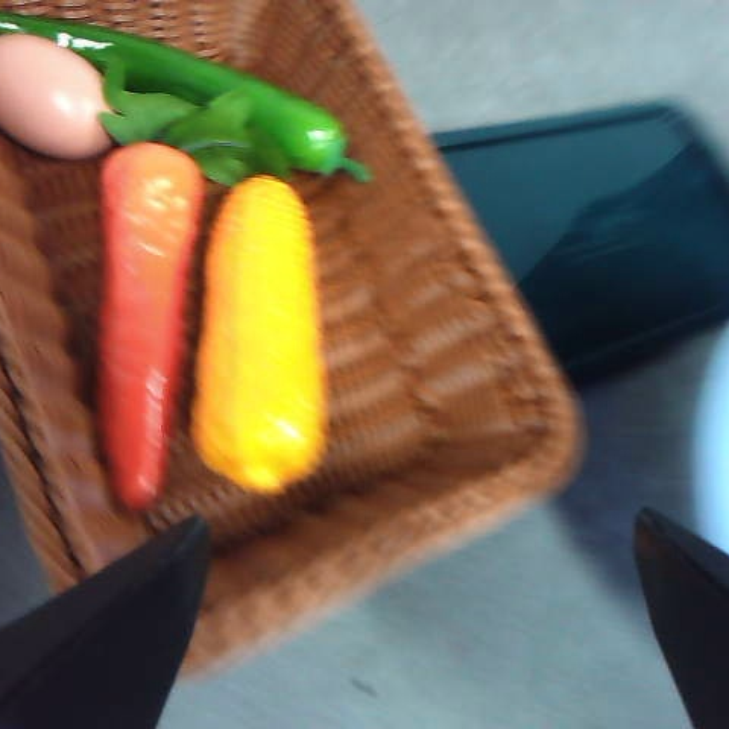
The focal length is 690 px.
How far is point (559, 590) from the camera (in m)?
0.32
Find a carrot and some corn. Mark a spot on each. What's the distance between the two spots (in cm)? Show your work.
Carrot: pixel (143, 304), depth ≈ 26.4 cm
Corn: pixel (258, 351), depth ≈ 25.8 cm
Offset across the image ≈ 4.9 cm
Depth offset = 26.4 - 25.8 = 0.6 cm
Distance = √(offset across the image² + depth offset²) = √(4.9² + 0.6²) = 4.9 cm
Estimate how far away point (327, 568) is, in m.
0.23
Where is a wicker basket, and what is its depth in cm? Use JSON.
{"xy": [429, 380], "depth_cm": 32.2}
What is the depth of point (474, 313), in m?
0.31
